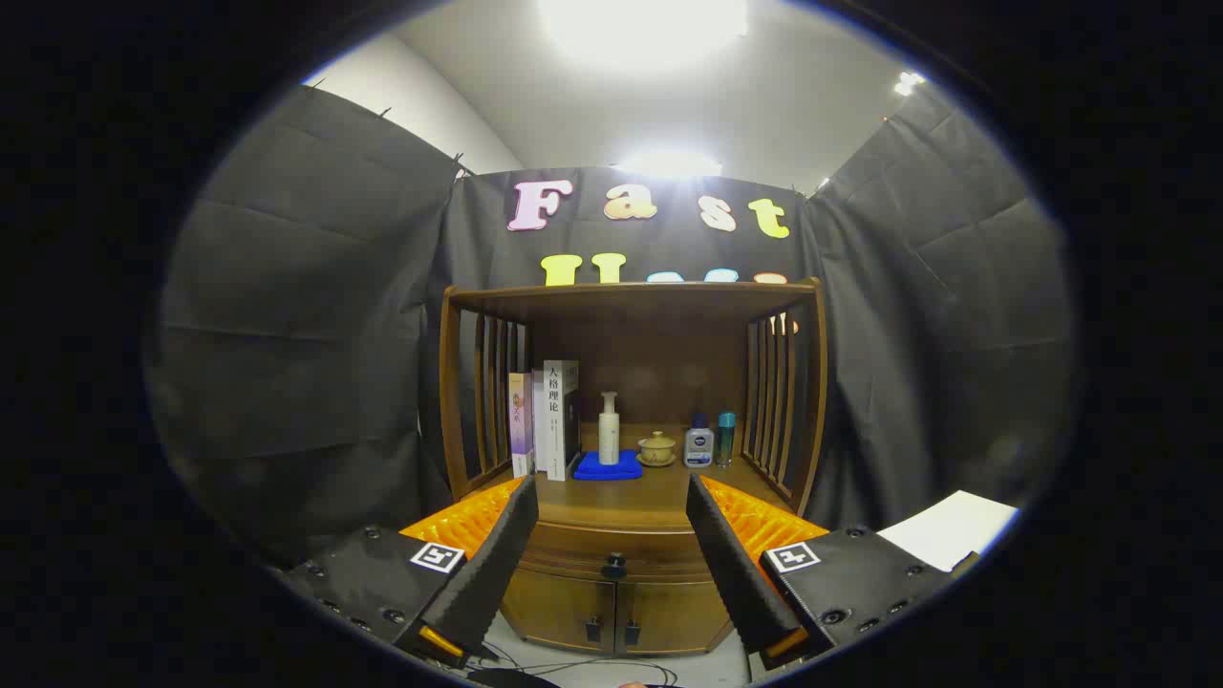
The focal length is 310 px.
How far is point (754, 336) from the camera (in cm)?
69.4
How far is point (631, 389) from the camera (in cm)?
76.0
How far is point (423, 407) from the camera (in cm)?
95.8
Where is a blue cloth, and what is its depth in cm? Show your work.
Location: (592, 471)
Opposite edges: (578, 467), (640, 463)
Size in the image = sqrt((640 - 578)^2 + (467 - 463)^2) = 62 px
True size ≈ 12.5 cm
Depth = focal length * true size / size in the image = 310 * 12.5 / 62 = 62.5 cm
